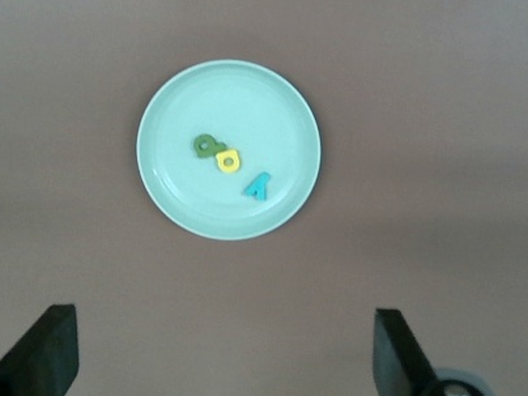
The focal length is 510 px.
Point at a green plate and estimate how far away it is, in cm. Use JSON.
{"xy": [184, 192], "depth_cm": 57.5}
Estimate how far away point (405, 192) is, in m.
0.580
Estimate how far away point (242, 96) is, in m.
0.556
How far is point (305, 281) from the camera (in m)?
0.601
